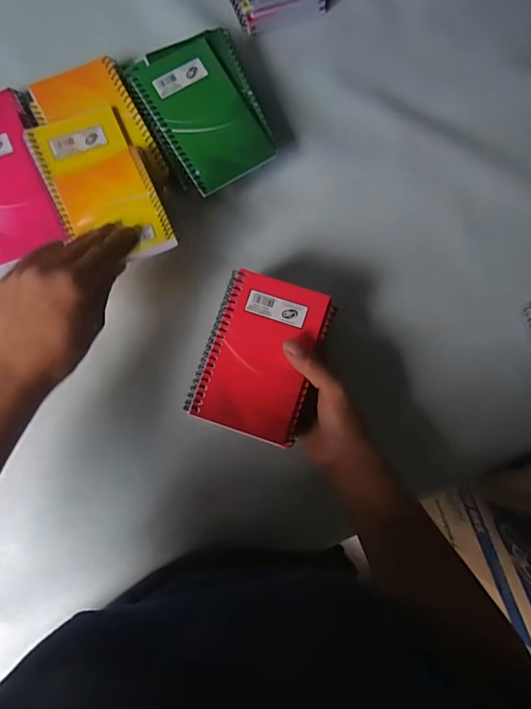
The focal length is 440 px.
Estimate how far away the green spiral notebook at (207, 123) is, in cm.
41.4
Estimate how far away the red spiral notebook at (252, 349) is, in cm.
36.7
